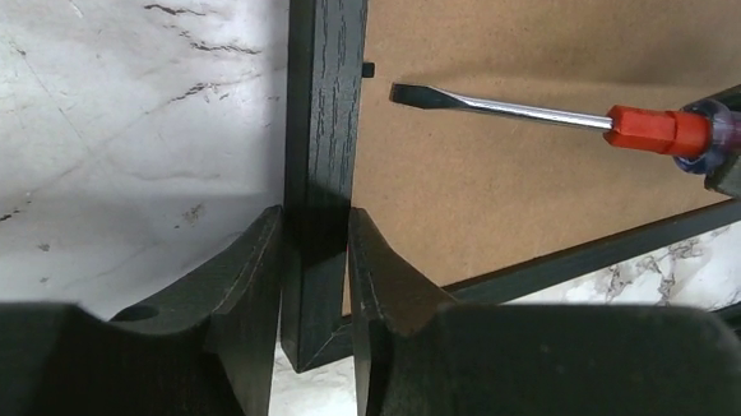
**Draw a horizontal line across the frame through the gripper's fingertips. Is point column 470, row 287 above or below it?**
below

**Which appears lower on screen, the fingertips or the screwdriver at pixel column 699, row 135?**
the fingertips

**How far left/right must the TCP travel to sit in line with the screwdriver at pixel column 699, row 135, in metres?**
0.10m right

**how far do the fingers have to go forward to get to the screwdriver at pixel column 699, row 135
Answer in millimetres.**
7mm

